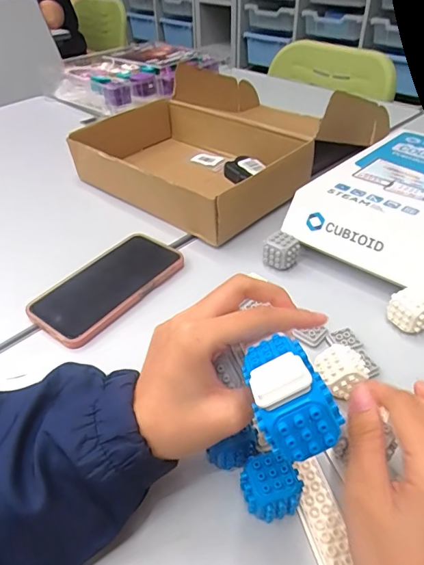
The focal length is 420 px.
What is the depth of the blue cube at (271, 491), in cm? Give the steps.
Edges: (269, 451), (269, 522)
Physical size ≈ 4.8 cm
Size in pixels = 522 - 451 = 71 px
Depth = focal length · physical size / size in pixels = 420 · 4.8 / 71 = 28.4 cm
